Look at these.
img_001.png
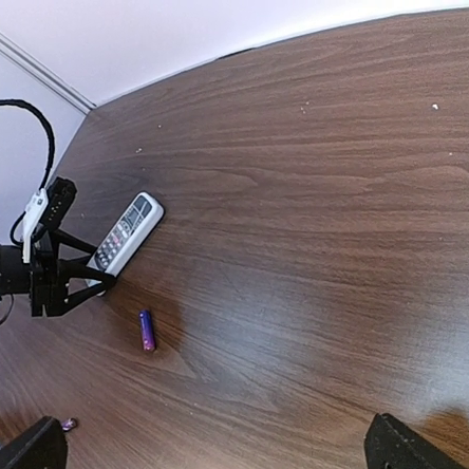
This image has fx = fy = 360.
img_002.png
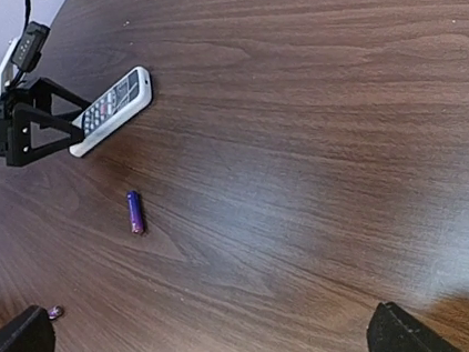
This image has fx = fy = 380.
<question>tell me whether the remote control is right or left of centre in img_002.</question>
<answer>left</answer>
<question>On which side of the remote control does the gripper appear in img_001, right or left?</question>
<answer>right</answer>
